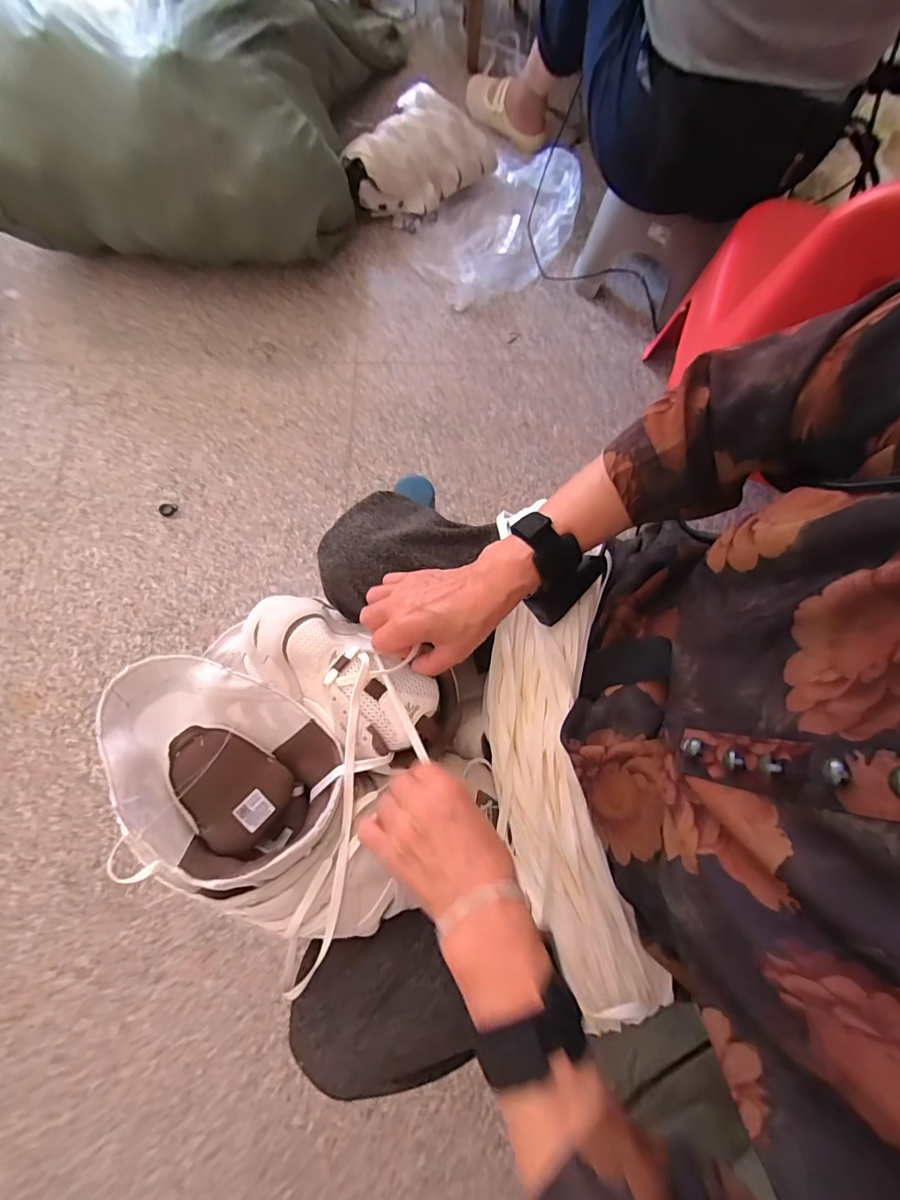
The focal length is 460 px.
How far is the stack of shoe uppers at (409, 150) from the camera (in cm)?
101.4
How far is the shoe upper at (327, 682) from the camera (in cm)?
43.7
